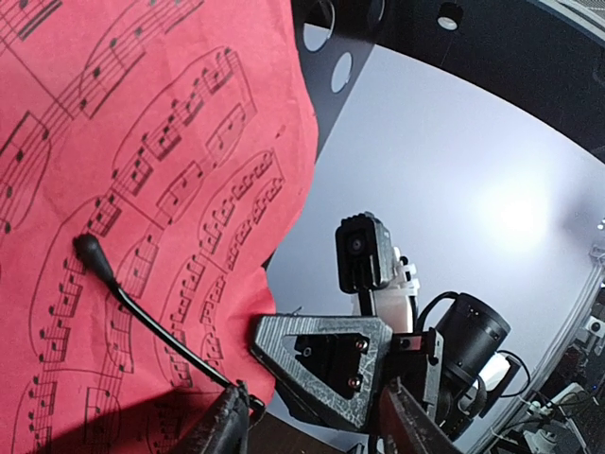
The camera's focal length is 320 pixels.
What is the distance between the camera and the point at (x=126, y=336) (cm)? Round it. 8 centimeters
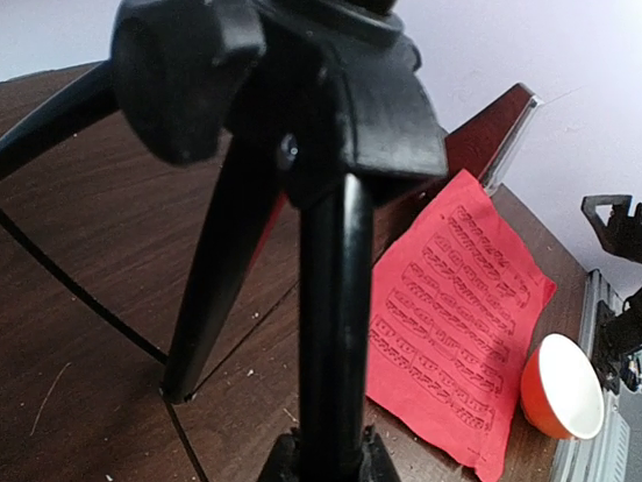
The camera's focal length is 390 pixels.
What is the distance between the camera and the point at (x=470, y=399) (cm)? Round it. 32 centimeters
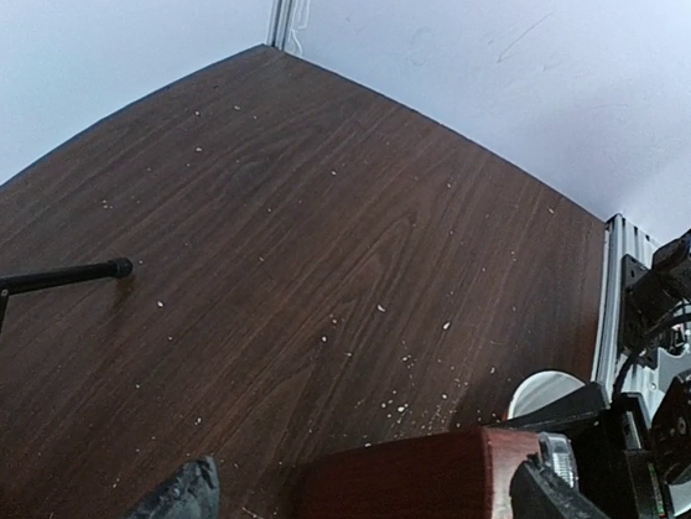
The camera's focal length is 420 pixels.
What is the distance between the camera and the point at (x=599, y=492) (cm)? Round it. 17 centimeters
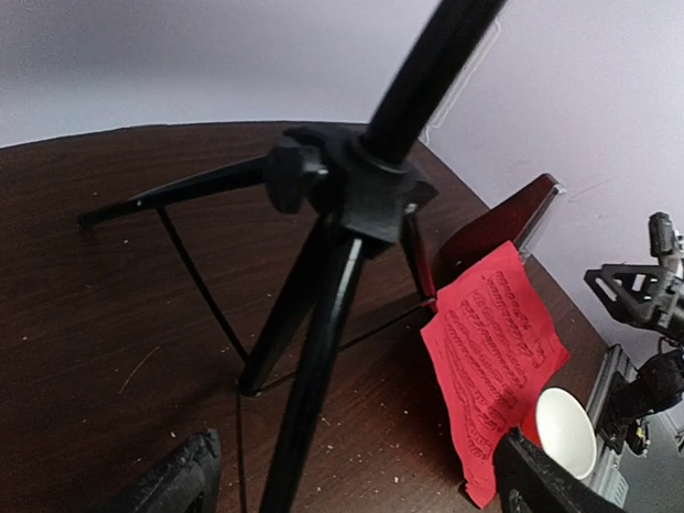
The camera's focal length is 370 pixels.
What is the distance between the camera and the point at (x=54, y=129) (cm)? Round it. 38 centimeters
